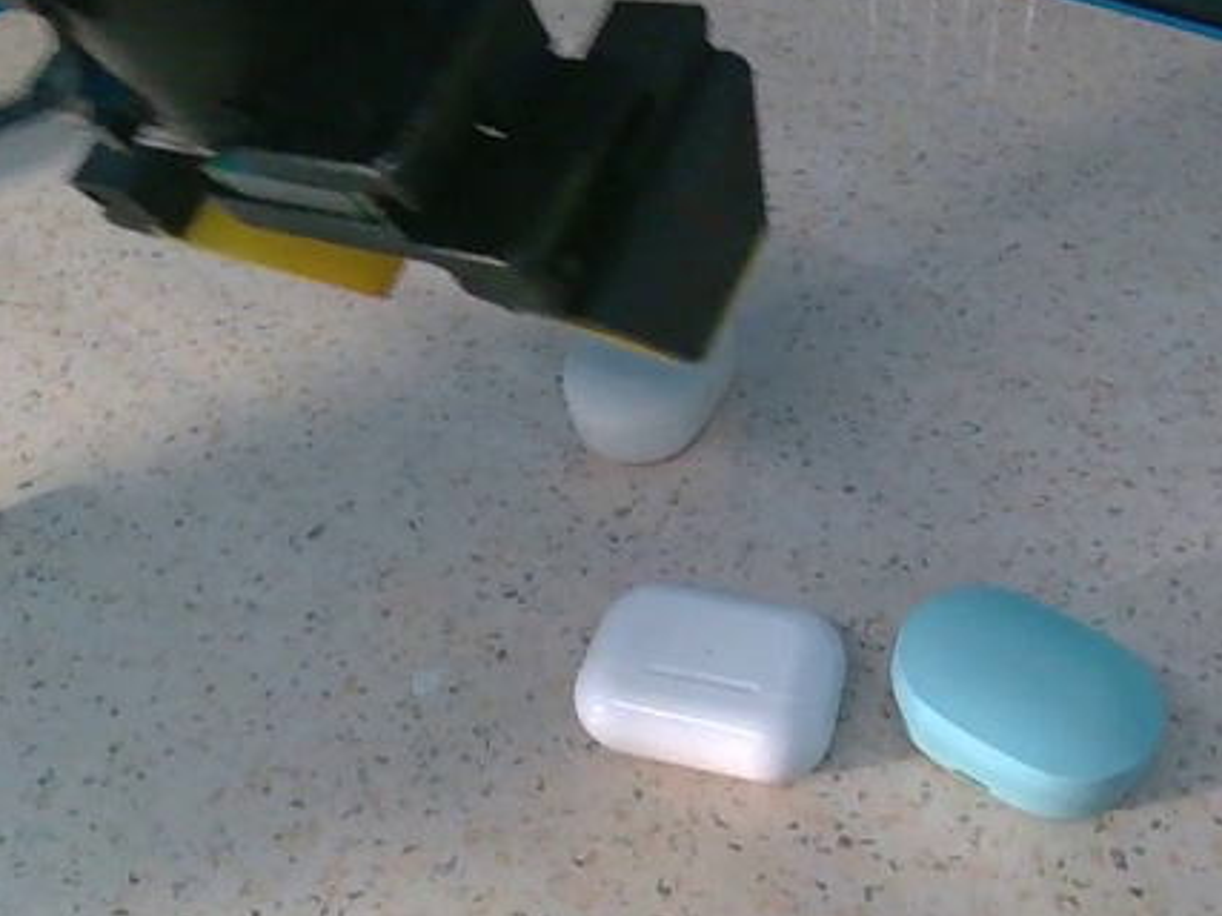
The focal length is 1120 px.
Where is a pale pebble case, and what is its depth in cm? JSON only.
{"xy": [645, 405], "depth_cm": 31.6}
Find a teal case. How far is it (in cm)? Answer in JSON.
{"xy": [1028, 699], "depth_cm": 23.7}
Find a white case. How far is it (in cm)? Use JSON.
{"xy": [711, 682], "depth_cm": 24.9}
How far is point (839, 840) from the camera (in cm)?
24.6
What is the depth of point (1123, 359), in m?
0.342
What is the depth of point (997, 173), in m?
0.408
